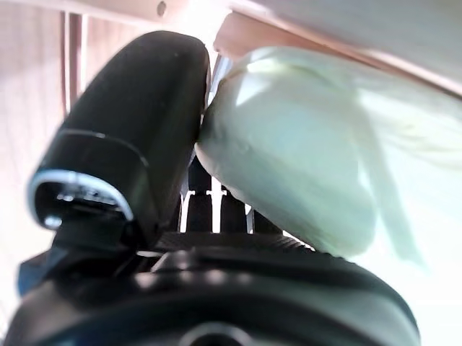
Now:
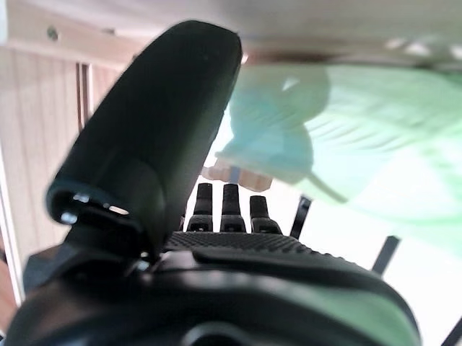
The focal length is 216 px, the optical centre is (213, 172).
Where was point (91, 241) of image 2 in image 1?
on the gripper
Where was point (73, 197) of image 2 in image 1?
on the gripper
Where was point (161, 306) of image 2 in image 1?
on the gripper
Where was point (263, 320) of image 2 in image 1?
on the gripper
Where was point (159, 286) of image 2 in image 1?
on the gripper
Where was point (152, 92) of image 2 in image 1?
moved
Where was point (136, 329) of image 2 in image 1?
on the gripper
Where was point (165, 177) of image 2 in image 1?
on the gripper
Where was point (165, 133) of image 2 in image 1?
on the gripper
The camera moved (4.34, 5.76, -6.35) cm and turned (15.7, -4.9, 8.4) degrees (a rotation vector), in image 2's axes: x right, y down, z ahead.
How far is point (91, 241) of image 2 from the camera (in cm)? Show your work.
In image 1: it moves with the camera, so can't triangulate
Estimated depth: about 5.1 cm
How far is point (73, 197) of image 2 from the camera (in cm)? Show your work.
In image 1: it moves with the camera, so can't triangulate
Estimated depth: about 5.3 cm
